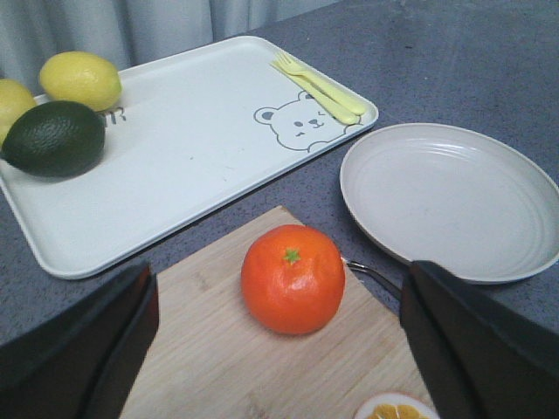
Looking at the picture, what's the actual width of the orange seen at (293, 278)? 2.7 inches
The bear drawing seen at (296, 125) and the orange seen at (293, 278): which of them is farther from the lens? the bear drawing
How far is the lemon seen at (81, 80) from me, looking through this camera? 17.4 inches
